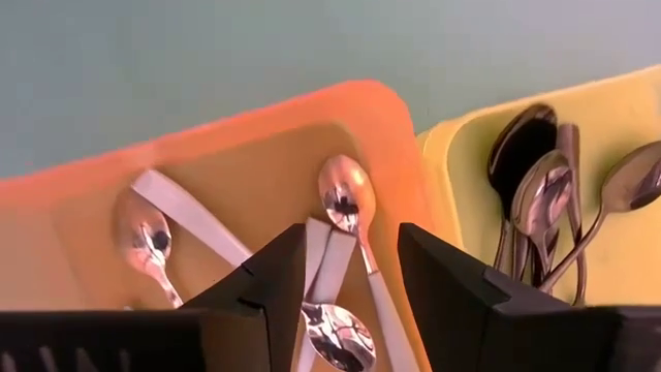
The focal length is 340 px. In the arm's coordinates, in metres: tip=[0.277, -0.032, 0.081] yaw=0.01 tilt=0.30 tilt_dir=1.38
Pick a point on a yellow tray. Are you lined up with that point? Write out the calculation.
Yellow tray: pixel (466, 145)
Going straight down, the gripper lands at: (338, 208)
Offset right in the picture ≈ 0.076 m
Offset up in the picture ≈ 0.036 m
Picture right, in the arm's axes = (cos(yaw), sin(yaw)) = (cos(0.01), sin(0.01)) = (1.000, 0.010)
Picture up, in the arm's axes = (-sin(yaw), cos(yaw)) = (-0.010, 1.000)
Move = offset right * picture right + offset up * picture up = 0.076 * (1.000, 0.010) + 0.036 * (-0.010, 1.000) = (0.076, 0.037) m
Goal = tip + move = (0.277, -0.032) + (0.076, 0.037) = (0.353, 0.005) m
Length of the move = sqrt(0.076^2 + 0.037^2) = 0.085 m
Lined up (within 0.02 m)? 0.085 >= 0.02, so no
